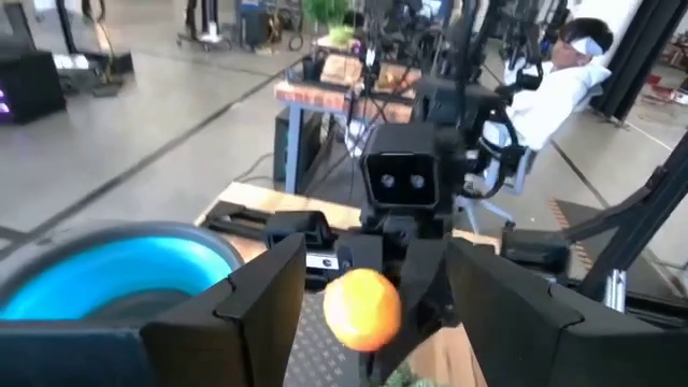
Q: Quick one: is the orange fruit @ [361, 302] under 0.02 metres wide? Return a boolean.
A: False
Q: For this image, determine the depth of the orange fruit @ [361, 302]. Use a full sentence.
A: From the lens, the orange fruit @ [361, 302] is about 13.8 centimetres away.
